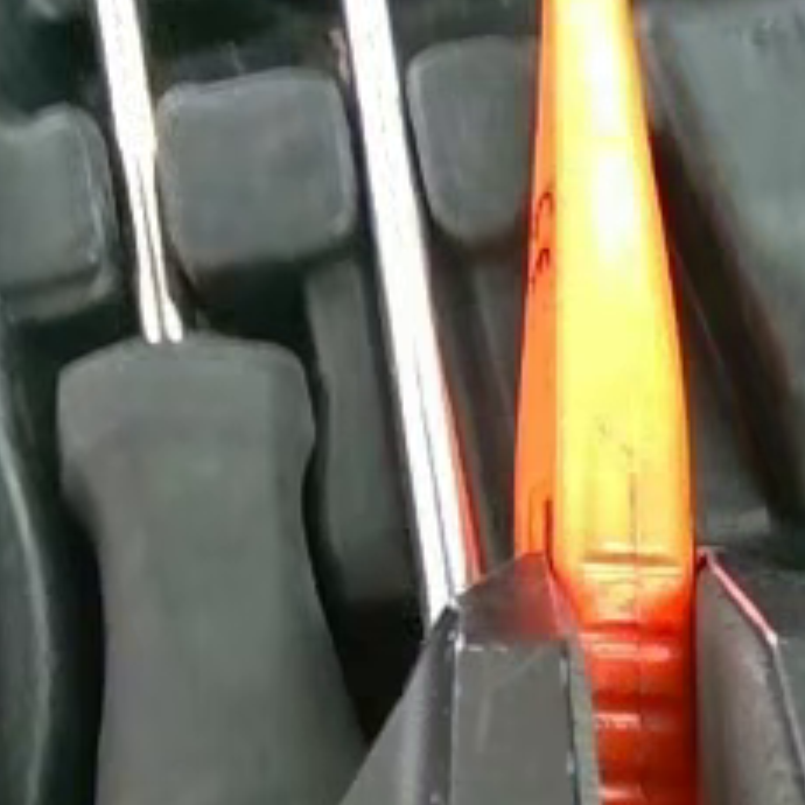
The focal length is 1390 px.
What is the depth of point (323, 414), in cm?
12.2
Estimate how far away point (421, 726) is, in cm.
7.6
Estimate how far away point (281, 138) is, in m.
0.13
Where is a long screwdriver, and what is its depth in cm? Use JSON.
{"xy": [229, 736], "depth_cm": 10.6}
